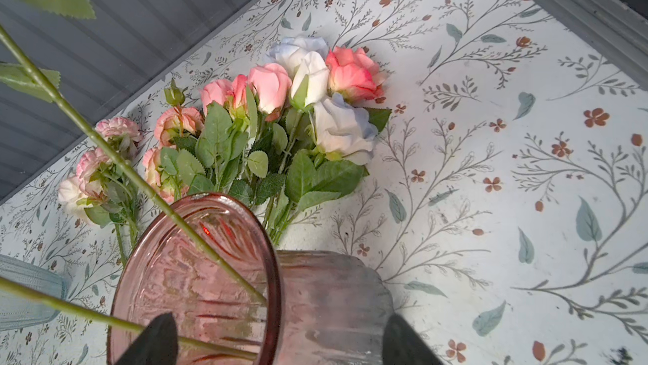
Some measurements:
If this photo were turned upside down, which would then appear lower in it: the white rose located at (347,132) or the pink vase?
the white rose

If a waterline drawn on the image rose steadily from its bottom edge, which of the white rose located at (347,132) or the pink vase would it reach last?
the white rose

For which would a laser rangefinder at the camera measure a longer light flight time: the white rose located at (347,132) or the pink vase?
the white rose

